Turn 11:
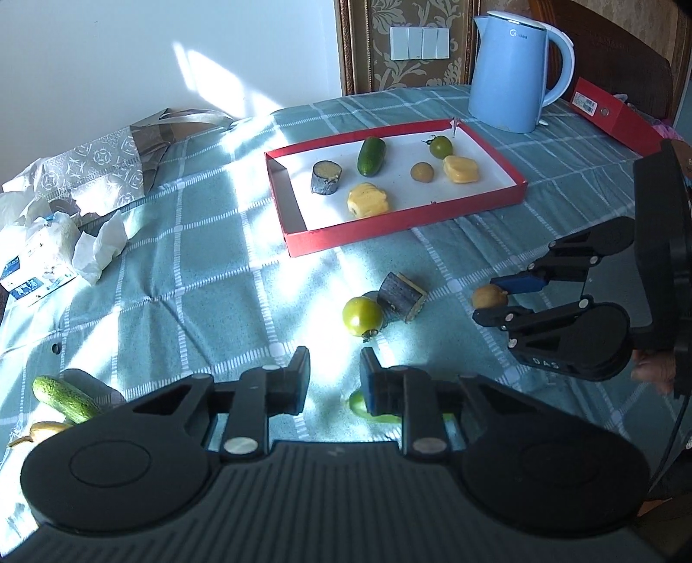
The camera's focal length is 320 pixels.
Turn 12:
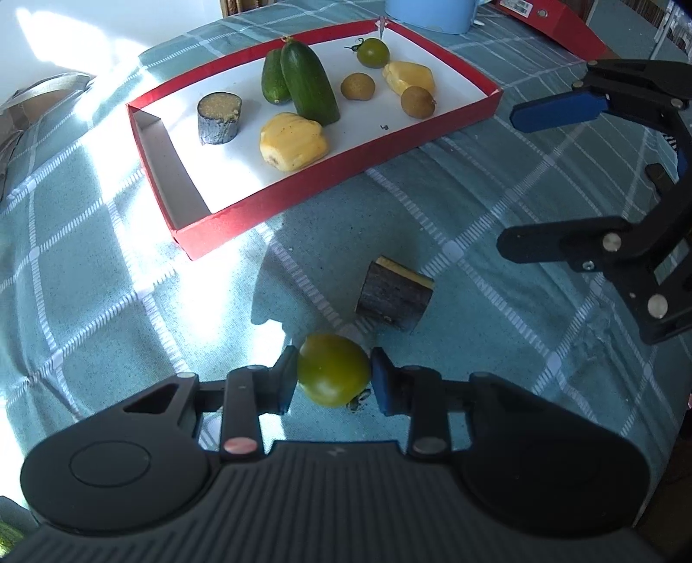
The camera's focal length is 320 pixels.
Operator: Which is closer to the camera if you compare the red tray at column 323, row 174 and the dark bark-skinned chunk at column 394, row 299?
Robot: the dark bark-skinned chunk
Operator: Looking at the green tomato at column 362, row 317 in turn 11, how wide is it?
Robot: 36 mm
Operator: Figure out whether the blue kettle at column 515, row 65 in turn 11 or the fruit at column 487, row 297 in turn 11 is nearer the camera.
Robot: the fruit
